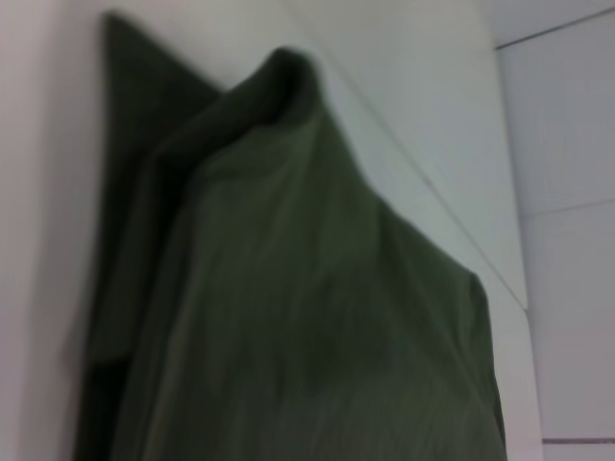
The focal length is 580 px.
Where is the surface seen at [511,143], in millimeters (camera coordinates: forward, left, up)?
(1072, -383, 165)

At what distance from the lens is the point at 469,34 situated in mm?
934

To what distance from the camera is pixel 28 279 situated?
19.1cm

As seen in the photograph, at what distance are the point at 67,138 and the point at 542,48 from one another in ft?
3.572

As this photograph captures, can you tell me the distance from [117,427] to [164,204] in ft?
0.269

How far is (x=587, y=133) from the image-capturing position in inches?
39.38

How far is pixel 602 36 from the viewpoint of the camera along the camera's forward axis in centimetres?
105.0

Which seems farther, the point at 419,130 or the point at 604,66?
the point at 604,66

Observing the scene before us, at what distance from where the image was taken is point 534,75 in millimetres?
1097

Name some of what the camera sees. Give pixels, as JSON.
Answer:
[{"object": "shirt", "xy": [288, 318]}]

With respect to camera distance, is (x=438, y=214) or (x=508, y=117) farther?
(x=508, y=117)

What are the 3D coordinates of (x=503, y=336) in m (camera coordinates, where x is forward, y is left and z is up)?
(0.762, -0.262, -0.133)

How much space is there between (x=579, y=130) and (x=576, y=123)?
15 millimetres

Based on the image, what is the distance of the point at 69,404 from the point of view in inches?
7.49

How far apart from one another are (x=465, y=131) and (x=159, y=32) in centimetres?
59.7

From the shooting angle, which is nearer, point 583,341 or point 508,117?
point 583,341

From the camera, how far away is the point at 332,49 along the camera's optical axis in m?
0.438

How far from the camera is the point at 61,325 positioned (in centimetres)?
19.6
